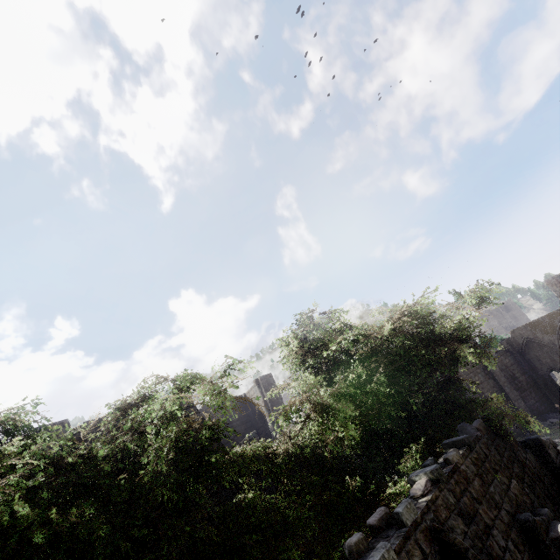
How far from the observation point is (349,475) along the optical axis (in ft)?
37.8

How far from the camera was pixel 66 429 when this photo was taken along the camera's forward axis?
796 centimetres

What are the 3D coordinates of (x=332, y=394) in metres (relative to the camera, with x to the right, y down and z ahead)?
(1.67, 3.67, 9.01)

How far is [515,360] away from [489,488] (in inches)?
1431

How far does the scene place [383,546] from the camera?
476 cm

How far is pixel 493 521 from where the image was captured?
6875 millimetres

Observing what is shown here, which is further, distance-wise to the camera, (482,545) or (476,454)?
(476,454)

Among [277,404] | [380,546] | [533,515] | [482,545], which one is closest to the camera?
[380,546]

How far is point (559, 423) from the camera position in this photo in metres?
28.7

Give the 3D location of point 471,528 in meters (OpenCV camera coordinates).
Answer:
(4.29, 5.56, 6.28)

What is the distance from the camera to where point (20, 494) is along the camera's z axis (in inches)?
197

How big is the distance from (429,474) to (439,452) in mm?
3565

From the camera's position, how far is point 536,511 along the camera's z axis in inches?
318

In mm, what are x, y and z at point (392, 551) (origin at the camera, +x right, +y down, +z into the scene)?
(1907, 4609, 4750)

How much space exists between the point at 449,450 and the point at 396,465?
2.28 metres

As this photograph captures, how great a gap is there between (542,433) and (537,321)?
13872 mm

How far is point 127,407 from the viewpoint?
10.6 m

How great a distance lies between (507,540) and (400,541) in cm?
406

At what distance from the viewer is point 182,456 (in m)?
6.71

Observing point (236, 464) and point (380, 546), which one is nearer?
point (380, 546)

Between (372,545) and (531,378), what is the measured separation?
4117 centimetres

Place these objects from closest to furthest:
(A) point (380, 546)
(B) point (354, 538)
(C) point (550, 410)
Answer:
(A) point (380, 546) < (B) point (354, 538) < (C) point (550, 410)
